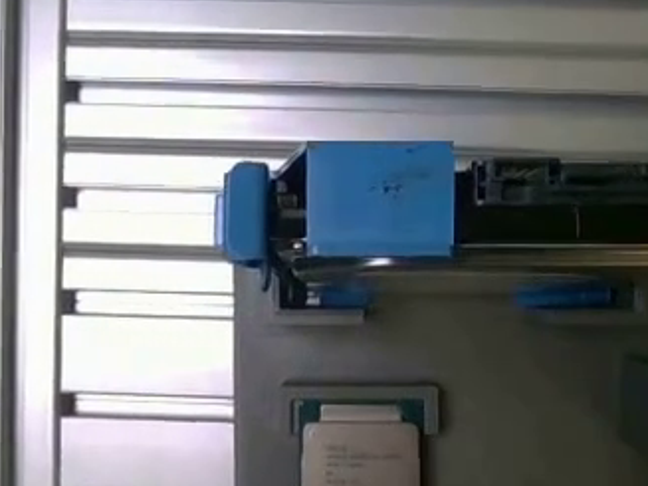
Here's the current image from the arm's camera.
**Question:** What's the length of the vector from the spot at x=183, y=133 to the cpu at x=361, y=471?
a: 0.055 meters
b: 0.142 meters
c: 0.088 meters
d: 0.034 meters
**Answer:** b

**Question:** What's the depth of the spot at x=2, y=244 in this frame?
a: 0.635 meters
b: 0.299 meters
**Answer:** b

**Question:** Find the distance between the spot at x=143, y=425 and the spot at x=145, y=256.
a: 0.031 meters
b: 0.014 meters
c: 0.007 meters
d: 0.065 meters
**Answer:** d

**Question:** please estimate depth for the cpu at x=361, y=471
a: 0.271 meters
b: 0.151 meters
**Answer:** a

